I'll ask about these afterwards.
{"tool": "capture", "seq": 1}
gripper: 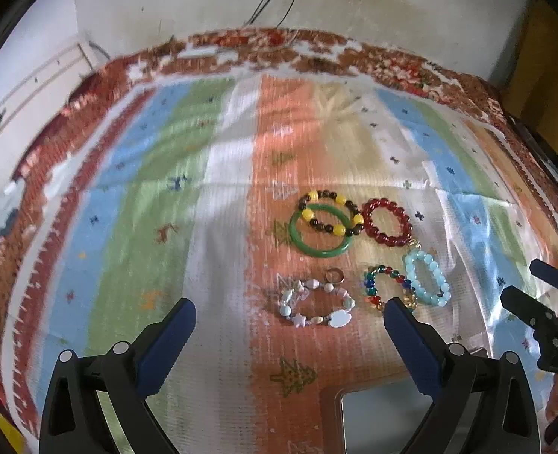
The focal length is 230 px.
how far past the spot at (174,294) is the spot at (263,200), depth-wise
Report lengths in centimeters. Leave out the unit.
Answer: 7.7
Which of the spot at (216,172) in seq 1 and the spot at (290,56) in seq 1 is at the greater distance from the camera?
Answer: spot at (290,56) in seq 1
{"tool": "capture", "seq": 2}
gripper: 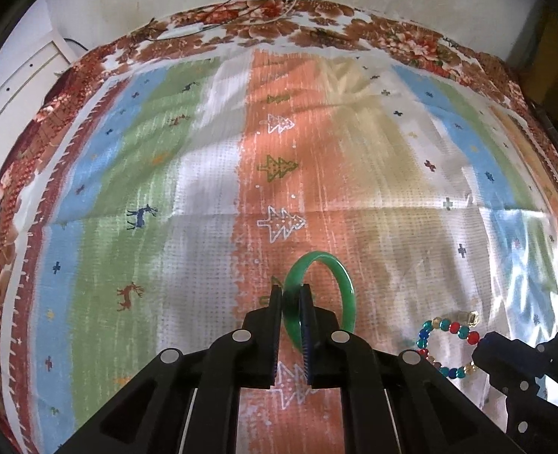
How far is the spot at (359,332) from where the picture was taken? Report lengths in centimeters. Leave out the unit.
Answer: 16.1
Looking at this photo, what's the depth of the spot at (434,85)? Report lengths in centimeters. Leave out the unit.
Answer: 37.9
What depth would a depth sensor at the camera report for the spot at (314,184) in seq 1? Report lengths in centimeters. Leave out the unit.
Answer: 30.6
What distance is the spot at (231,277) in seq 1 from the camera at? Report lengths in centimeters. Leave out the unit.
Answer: 22.4
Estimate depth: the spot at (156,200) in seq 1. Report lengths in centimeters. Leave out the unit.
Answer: 27.7
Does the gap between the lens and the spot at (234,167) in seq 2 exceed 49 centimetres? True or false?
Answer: False.
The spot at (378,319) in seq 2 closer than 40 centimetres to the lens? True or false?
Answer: True.
